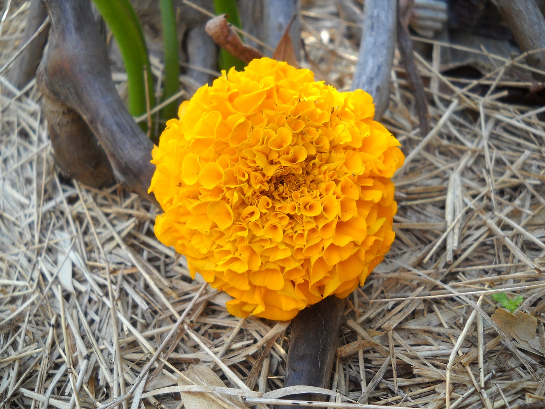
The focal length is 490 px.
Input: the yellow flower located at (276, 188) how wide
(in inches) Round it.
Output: 3 inches.
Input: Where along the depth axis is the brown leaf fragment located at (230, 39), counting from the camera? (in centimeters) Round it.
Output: 19 centimeters.
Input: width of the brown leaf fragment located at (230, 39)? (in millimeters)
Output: 8 millimeters.
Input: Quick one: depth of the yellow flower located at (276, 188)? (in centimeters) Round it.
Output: 15 centimeters.
